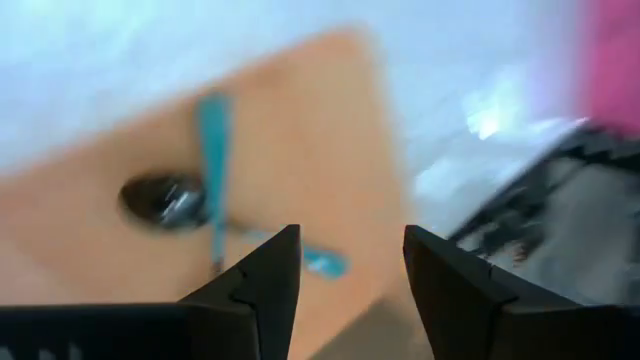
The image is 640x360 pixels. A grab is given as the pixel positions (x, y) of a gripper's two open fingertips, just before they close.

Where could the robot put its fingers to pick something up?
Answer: [[162, 240], [176, 153]]

